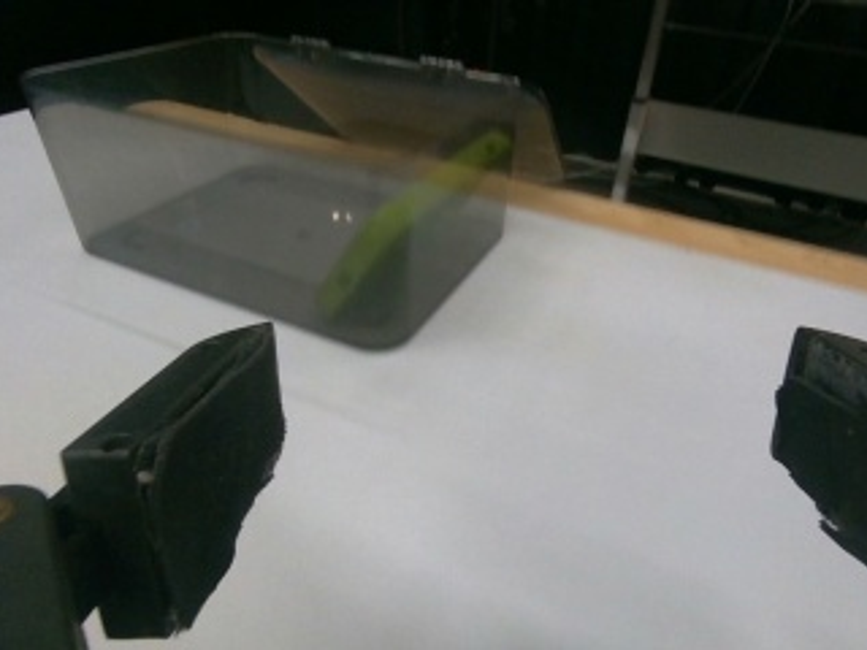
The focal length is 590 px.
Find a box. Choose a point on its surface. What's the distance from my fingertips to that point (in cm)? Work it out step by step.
Where the fingertips would meet: pixel (514, 358), depth ≈ 11.2 cm
Box: pixel (283, 169), depth ≈ 25.1 cm
Forward = object depth - fingertip depth = 25.1 - 11.2 = 13.9 cm
Right of the fingertips ≈ -8.8 cm
Down from the fingertips ≈ -7.3 cm
Total distance = √(forward² + right² + down²) = √(13.9² + (-8.8)² + (-7.3)²) = 18.0 cm
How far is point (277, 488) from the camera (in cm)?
22.5
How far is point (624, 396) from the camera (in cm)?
27.9
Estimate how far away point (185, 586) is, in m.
0.067
